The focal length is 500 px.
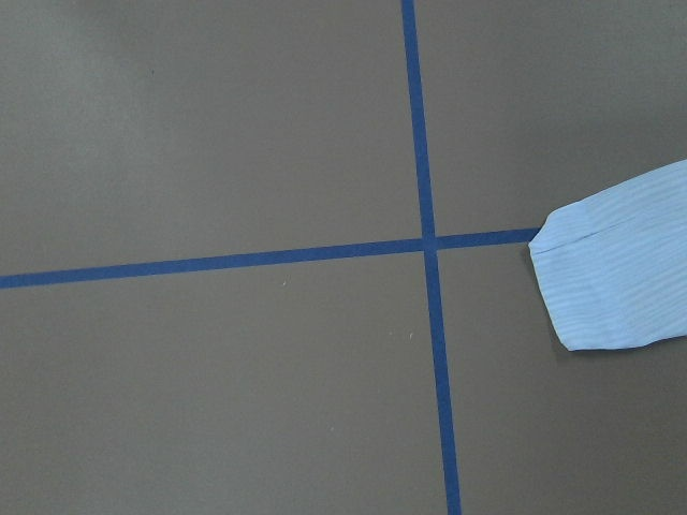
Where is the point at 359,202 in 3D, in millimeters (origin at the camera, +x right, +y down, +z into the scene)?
(12, -45, 385)

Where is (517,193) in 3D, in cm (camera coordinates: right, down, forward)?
(13.1, -5.0, 37.7)

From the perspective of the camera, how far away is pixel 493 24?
38.9 cm

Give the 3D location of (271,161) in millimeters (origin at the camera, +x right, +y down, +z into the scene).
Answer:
(-57, -78, 393)

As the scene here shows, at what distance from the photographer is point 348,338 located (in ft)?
1.237

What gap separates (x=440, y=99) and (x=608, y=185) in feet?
0.463

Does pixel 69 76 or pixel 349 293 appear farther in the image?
pixel 69 76

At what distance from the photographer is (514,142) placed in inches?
14.98

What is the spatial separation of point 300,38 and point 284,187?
12.2 centimetres

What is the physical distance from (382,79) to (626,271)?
0.233m

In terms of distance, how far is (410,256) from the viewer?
0.379 meters

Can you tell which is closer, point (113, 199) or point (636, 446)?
point (636, 446)

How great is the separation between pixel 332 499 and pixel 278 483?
0.136 feet

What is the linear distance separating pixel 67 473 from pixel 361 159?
1.092 feet

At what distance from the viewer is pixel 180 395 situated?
1.255ft

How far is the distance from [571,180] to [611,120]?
0.182 ft

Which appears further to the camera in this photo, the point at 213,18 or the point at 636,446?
the point at 213,18

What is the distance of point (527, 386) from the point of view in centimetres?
36.5

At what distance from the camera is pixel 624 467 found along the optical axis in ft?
1.165

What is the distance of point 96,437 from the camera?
38.4cm

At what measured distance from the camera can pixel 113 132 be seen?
1.326 ft
